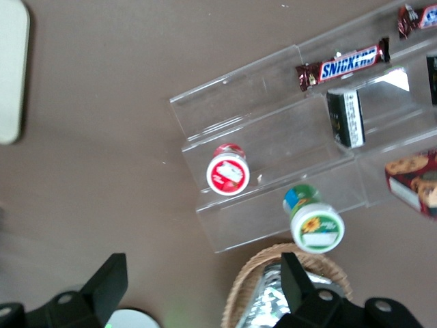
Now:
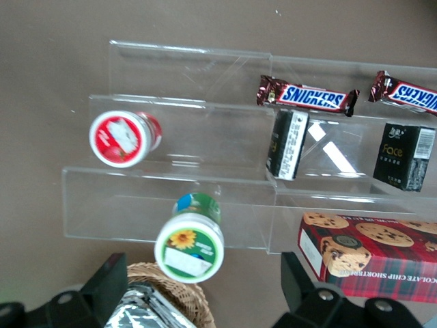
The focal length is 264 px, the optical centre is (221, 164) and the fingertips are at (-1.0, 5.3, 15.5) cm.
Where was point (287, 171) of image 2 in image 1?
[356, 140]
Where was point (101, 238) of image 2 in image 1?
[238, 244]
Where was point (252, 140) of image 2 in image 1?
[314, 124]
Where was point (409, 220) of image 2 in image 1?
out of view
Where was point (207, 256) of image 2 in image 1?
[333, 229]
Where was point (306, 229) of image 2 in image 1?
[394, 179]
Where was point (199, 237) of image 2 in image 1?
[321, 219]
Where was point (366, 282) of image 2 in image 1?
out of view
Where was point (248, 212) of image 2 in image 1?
[339, 182]
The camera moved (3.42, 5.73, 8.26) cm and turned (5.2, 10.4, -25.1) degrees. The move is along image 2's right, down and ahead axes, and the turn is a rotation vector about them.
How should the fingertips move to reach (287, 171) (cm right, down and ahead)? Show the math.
Same point in image 1: (356, 140)
Lens distortion: small
With the camera's turn undone = (356, 140) rotated by (-5.2, -10.4, 25.1) degrees = (295, 210)
Parallax in y = 210 - 171 = 39 px
Pixels from centre = 210 - 164 = 46 px
Depth = (focal length · move down - pixels from centre · move ahead) / parallax = (264 · 5.73 - 46 · 8.26) / 39 = (1512.72 - 379.96) / 39 = 1132.76 / 39 = 29.0 cm
Right of the camera = (x - centre x) · depth / focal length = (287 - 221) · 29.0 / 264 = 7.2 cm
Down from the camera = (y - centre y) · depth / focal length = (171 - 164) · 29.0 / 264 = 0.8 cm
Offset = (right, down, depth) - fingertips = (7.2, 0.8, 29.0) - (-1.0, 5.3, 15.5) = (8.2, -4.5, 13.5) cm
Between the fingers? no
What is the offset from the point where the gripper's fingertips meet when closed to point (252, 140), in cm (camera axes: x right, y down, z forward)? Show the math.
Same point in image 1: (314, 124)
Lens distortion: small
With the camera's turn undone = (314, 124) rotated by (-5.2, -10.4, 25.1) degrees = (267, 180)
Parallax in y = 180 - 140 = 40 px
Pixels from centre = 180 - 164 = 16 px
Depth = (focal length · move down - pixels from centre · move ahead) / parallax = (264 · 5.73 - 16 · 8.26) / 40 = (1512.72 - 132.16) / 40 = 1380.56 / 40 = 34.5 cm
Right of the camera = (x - centre x) · depth / focal length = (252 - 221) · 34.5 / 264 = 4.1 cm
Down from the camera = (y - centre y) · depth / focal length = (140 - 164) · 34.5 / 264 = -3.1 cm
Offset = (right, down, depth) - fingertips = (4.1, -3.1, 34.5) - (-1.0, 5.3, 15.5) = (5.1, -8.4, 19.0) cm
Between the fingers? no
